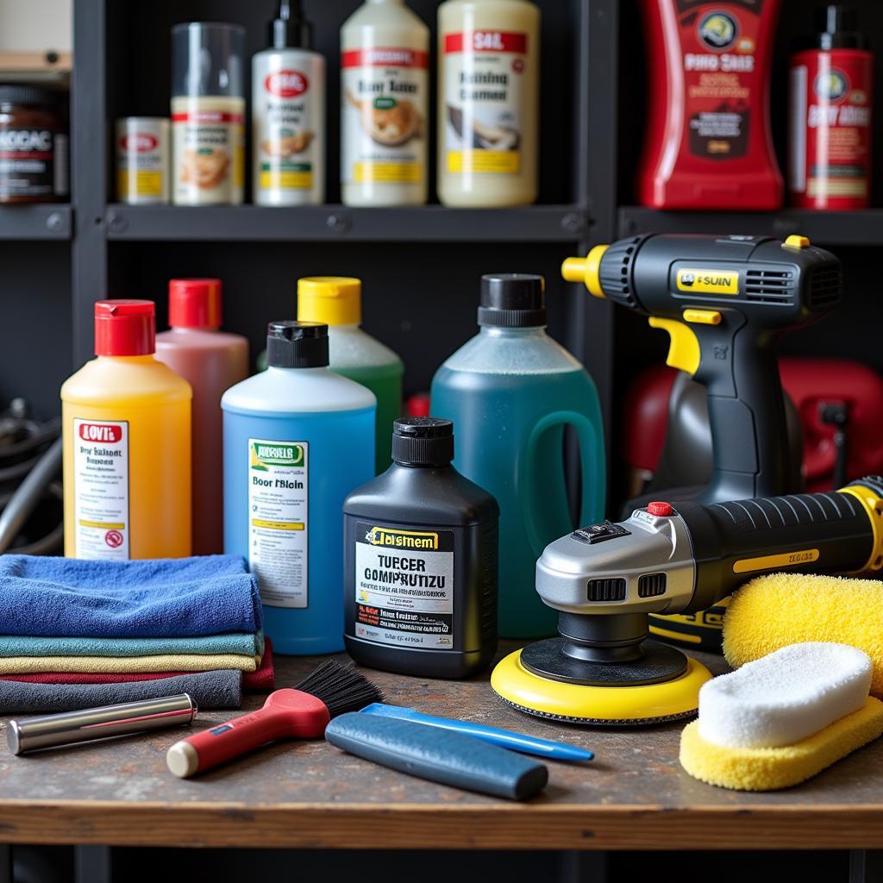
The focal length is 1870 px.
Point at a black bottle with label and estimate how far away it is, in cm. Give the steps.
Location: (421, 561)
Endpoints: (419, 416), (423, 676)
Apparent size = sqrt((423 - 419)^2 + (676 - 416)^2) = 260 px
Actual size: about 16.1 cm
Distance = focal length * actual size / apparent size = 1870 * 16.1 / 260 = 115.8 cm
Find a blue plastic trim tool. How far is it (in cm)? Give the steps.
Location: (485, 734)
Endpoints: (366, 705), (591, 757)
Apparent size = sqrt((591 - 366)^2 + (757 - 705)^2) = 231 px
Actual size: about 13.1 cm
Distance = focal length * actual size / apparent size = 1870 * 13.1 / 231 = 106.0 cm
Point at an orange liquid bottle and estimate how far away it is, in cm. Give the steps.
Location: (126, 445)
Endpoints: (124, 300), (128, 558)
Apparent size = sqrt((128 - 124)^2 + (558 - 300)^2) = 258 px
Actual size: about 17.2 cm
Distance = focal length * actual size / apparent size = 1870 * 17.2 / 258 = 124.7 cm
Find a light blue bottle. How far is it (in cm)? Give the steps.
Location: (522, 435)
Endpoints: (507, 273), (541, 634)
Apparent size = sqrt((541 - 507)^2 + (634 - 273)^2) = 363 px
Actual size: about 24.1 cm
Distance = focal length * actual size / apparent size = 1870 * 24.1 / 363 = 124.2 cm
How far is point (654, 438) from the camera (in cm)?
146.4
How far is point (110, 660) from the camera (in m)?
1.129
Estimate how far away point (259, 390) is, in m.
1.215
